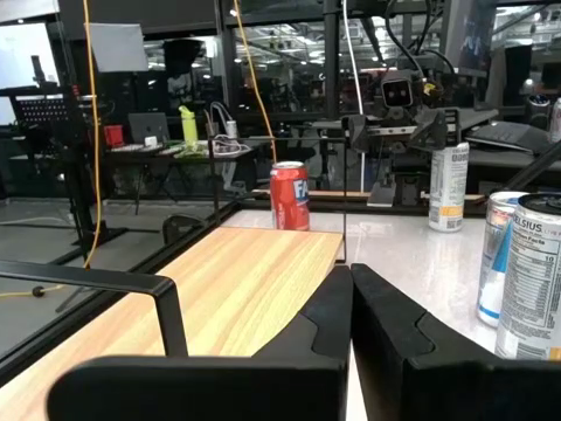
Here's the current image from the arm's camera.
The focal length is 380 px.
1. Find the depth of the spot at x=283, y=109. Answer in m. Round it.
~3.5 metres
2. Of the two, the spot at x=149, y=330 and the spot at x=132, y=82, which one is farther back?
the spot at x=132, y=82
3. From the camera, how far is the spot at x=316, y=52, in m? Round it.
~3.3 metres
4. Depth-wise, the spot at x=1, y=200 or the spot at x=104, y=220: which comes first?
the spot at x=104, y=220
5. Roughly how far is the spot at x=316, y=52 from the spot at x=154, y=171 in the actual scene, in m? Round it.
~1.8 metres
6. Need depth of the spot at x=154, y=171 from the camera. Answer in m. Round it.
~3.6 metres
